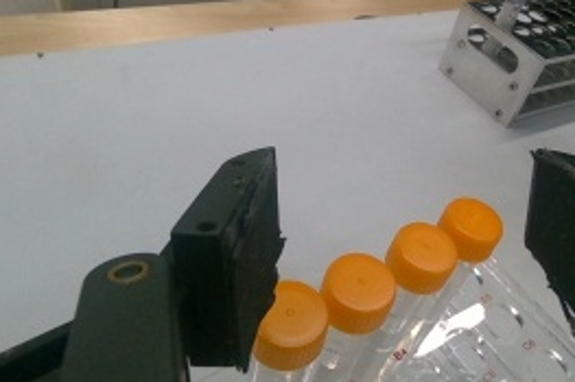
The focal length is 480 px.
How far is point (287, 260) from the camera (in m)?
0.28
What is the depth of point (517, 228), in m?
0.34
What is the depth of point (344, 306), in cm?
12.9
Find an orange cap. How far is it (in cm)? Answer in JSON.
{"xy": [294, 326], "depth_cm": 12.3}
